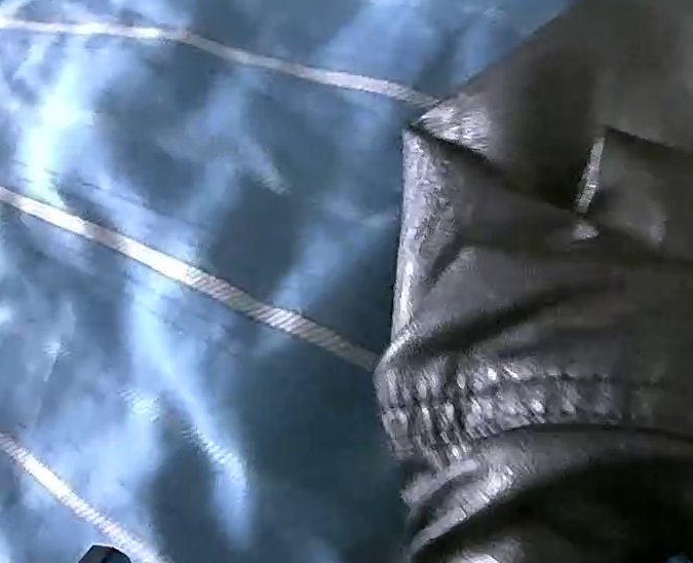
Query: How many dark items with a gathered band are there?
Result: One
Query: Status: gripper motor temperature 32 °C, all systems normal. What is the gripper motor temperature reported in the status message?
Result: 32 °C
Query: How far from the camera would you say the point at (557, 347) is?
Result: 0.096 m
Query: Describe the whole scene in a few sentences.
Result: A dark, shiny garment-like item with a gathered, elastic-looking band lies on the right side of the view. Beneath it is a blue fabric surface with pale stripes running diagonally across it. Bright patches of light and shadow fall over the fabric on the left.
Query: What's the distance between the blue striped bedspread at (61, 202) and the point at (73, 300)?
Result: 0.037 m
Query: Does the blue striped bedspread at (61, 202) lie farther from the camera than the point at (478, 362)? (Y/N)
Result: Y
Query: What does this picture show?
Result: It shows a shiny dark piece of clothing with a gathered band resting on blue fabric with light stripes.
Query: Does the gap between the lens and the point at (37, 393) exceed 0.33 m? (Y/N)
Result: N
